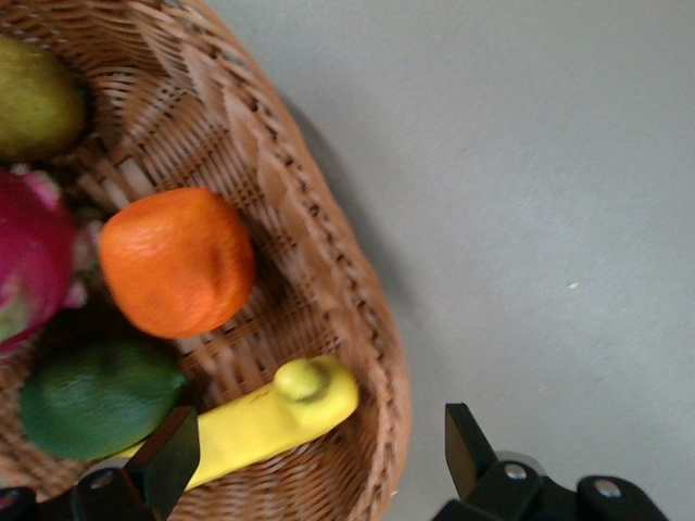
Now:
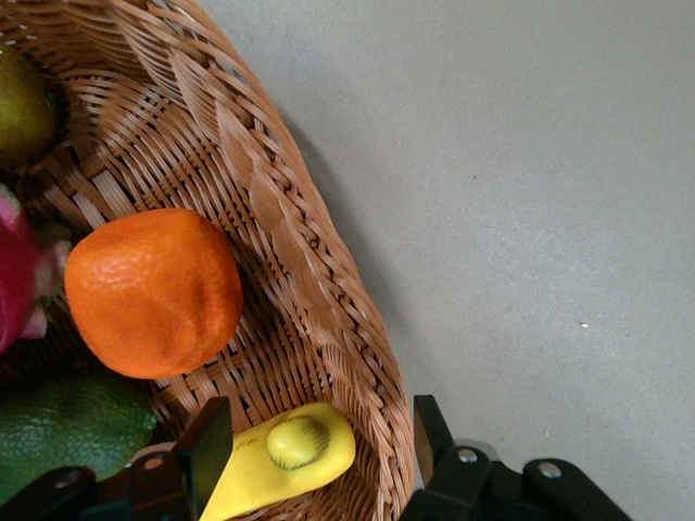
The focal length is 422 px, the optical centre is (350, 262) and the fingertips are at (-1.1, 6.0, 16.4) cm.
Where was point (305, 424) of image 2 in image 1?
[308, 363]
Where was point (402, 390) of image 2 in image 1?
[396, 340]
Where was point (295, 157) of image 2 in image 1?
[294, 134]
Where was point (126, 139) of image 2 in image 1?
[146, 128]
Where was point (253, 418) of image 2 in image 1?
[268, 379]
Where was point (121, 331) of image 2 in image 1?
[148, 292]
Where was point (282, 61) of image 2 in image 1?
[283, 50]
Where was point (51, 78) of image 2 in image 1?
[79, 76]
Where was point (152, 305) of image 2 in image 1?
[174, 269]
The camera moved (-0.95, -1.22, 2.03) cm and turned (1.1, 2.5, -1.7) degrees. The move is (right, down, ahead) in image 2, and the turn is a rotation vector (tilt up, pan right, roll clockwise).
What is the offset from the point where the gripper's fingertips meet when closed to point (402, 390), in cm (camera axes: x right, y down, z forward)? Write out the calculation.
Match in image 1: (396, 340)
Lens distortion: small
Without the rotation = (396, 340) rotated by (-1.1, -2.5, 1.7) degrees = (375, 349)
Parallax in y = 349 - 390 = -41 px
Pixels from centre = 349 - 262 = 87 px
Depth = (focal length * move down - pixels from centre * move ahead) / parallax = (422 * (-1.22) - 87 * 2.03) / (-41) = (-514.84 - 176.61) / (-41) = -691.45 / (-41) = 16.9 cm
Right of the camera = (x - centre x) * depth / focal length = (402 - 350) * 16.9 / 422 = 2.1 cm
Down from the camera = (y - centre y) * depth / focal length = (390 - 262) * 16.9 / 422 = 5.1 cm
Offset = (right, down, depth) - fingertips = (2.1, 5.1, 16.9) - (-1.1, 6.0, 16.4) = (3.2, -0.9, 0.5) cm
Would the fingertips close on that exact spot? maybe
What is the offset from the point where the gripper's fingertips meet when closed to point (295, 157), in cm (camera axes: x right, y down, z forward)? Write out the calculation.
Match in image 1: (294, 134)
Lens distortion: small
Without the rotation = (294, 134) rotated by (-1.1, -2.5, 1.7) degrees = (279, 140)
Parallax in y = 140 - 157 = -17 px
Pixels from centre = 140 - 262 = -122 px
Depth = (focal length * move down - pixels from centre * move ahead) / parallax = (422 * (-1.22) - (-122) * 2.03) / (-17) = (-514.84 - (-247.66)) / (-17) = -267.18 / (-17) = 15.7 cm
Right of the camera = (x - centre x) * depth / focal length = (295 - 350) * 15.7 / 422 = -2.0 cm
Down from the camera = (y - centre y) * depth / focal length = (157 - 262) * 15.7 / 422 = -3.9 cm
Offset = (right, down, depth) - fingertips = (-2.0, -3.9, 15.7) - (-1.1, 6.0, 16.4) = (-0.9, -9.9, -0.7) cm
Would the fingertips close on that exact spot? no
